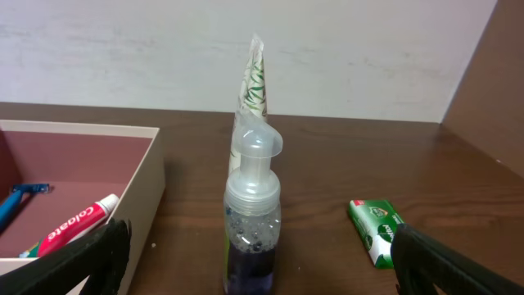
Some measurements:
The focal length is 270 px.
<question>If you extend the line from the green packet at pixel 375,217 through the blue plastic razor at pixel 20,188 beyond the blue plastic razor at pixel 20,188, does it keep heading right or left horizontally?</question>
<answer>left</answer>
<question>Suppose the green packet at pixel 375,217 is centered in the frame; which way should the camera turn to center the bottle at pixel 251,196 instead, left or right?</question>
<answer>left</answer>
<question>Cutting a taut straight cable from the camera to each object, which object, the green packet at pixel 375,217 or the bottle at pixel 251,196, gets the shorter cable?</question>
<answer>the bottle</answer>
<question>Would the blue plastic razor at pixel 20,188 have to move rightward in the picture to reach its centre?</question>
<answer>yes</answer>
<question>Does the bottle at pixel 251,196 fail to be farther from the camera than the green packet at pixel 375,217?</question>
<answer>yes</answer>
